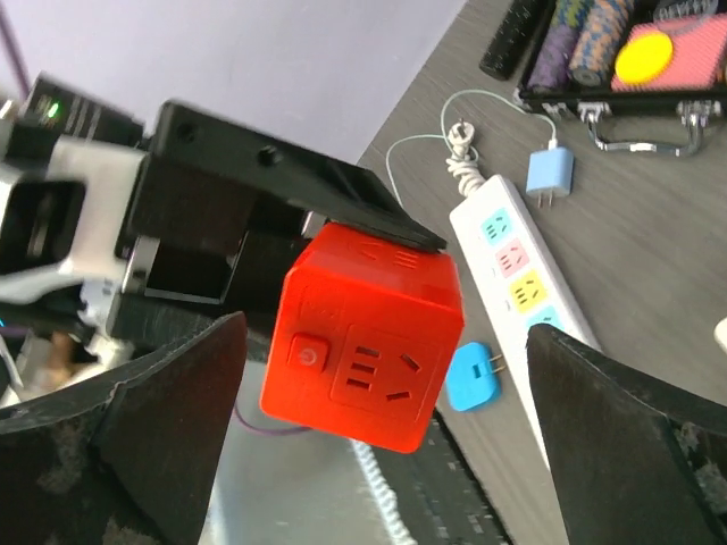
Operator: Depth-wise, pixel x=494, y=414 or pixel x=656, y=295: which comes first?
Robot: pixel x=656, y=295
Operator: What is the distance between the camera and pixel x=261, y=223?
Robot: around 24.9 cm
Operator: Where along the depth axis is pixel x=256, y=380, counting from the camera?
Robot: around 86.9 cm
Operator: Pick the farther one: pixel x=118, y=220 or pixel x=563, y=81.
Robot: pixel x=563, y=81
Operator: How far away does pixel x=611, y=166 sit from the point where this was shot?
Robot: around 46.1 cm
